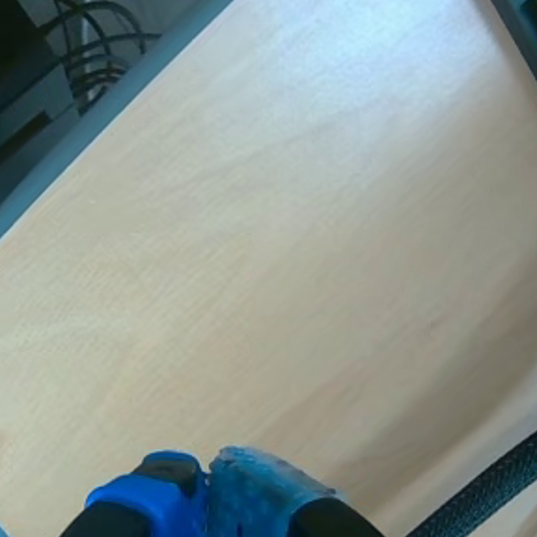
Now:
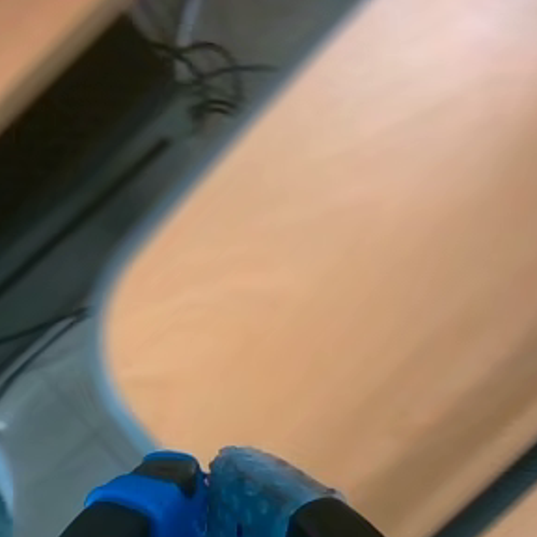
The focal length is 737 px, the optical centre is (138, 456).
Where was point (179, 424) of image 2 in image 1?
[14, 485]
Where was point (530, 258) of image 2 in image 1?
[424, 311]
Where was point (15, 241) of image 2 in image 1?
out of view
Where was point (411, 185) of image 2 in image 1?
[292, 217]
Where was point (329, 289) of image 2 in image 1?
[193, 336]
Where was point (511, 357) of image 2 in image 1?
[398, 422]
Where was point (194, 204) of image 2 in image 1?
[33, 224]
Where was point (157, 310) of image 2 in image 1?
out of view
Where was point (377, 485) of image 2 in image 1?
out of view
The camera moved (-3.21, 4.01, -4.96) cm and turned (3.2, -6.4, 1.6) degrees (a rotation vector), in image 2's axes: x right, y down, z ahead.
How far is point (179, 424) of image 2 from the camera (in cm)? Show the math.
Same point in image 1: (14, 485)
Lens distortion: small
Corrected for the turn = (14, 485) rotated by (-3.2, 6.4, -1.6) degrees = (99, 528)
Shift in y = 528 - 424 = 104 px
Pixels from centre = 528 - 456 = 72 px
Depth = (focal length · move down - pixels from centre · move ahead) / shift = (737 · 4.01 - 72 · (-4.96)) / 104 = (2955.37 - (-357.12)) / 104 = 3312.49 / 104 = 31.9 cm
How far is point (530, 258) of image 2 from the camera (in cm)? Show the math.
Same point in image 1: (424, 311)
Lens distortion: small
Corrected for the turn = (424, 311) rotated by (-3.2, 6.4, -1.6) degrees = (516, 338)
Shift in y = 338 - 258 = 80 px
Pixels from centre = 338 - 456 = -118 px
Depth = (focal length · move down - pixels from centre · move ahead) / shift = (737 · 4.01 - (-118) · (-4.96)) / 80 = (2955.37 - 585.28) / 80 = 2370.09 / 80 = 29.6 cm
